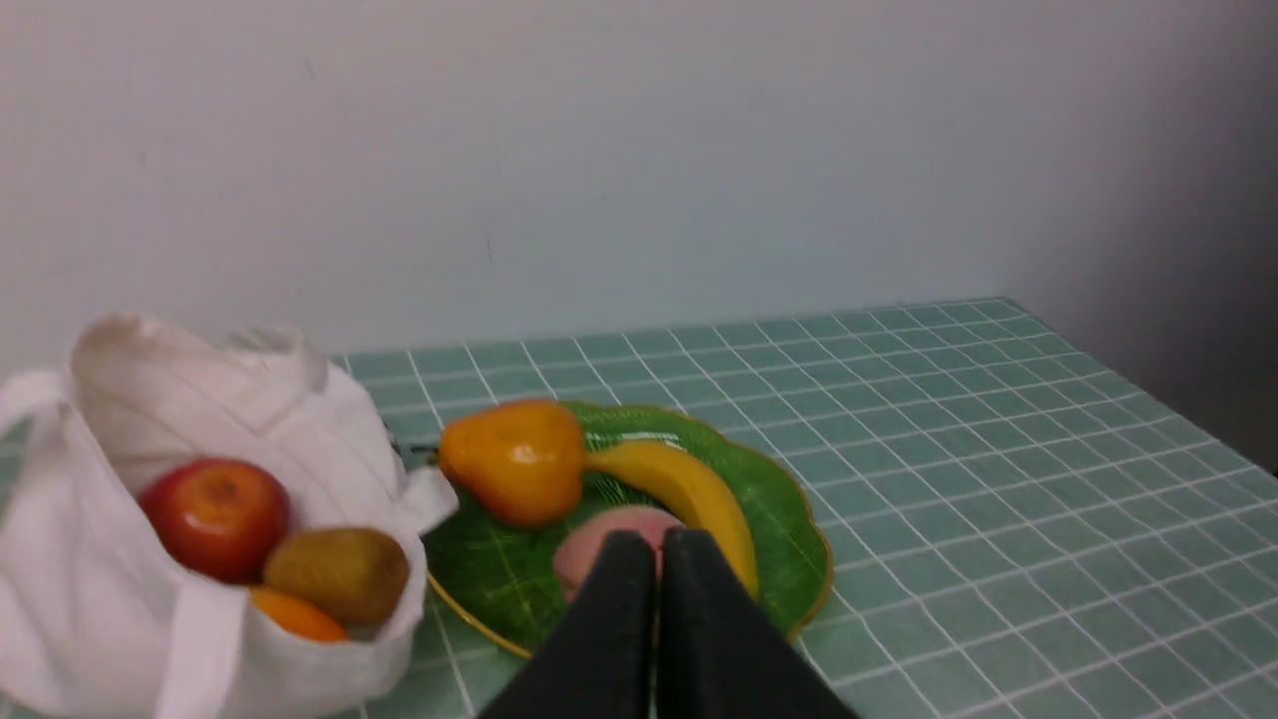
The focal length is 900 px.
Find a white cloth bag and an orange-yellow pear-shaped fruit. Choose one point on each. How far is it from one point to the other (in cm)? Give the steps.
White cloth bag: pixel (189, 388), depth ≈ 50.4 cm
Orange-yellow pear-shaped fruit: pixel (515, 461), depth ≈ 50.9 cm
Offset in the image plane ≈ 18.5 cm
Depth offset = 50.9 − 50.4 = 0.5 cm
Total distance = √(offset in the image plane² + depth offset²) = √(18.5² + 0.5²) = 18.5 cm
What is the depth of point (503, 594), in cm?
50.6
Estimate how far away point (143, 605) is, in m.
0.365
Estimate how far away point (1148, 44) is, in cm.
89.7
